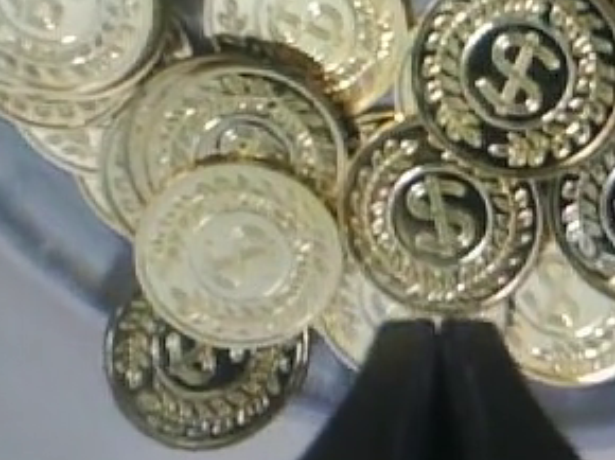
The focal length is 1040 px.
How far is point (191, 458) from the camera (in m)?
0.20
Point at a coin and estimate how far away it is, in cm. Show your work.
Position in the image: (236, 240)
Edge pixels: (168, 185), (309, 326)
Size in pixels = √((309 − 168)² + (326 − 185)²) = 199 px
Real size ≈ 3.3 cm
Depth = focal length × real size / size in pixels = 1040 × 3.3 / 199 = 17.2 cm
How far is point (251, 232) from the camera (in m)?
0.17
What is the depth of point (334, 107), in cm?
16.2
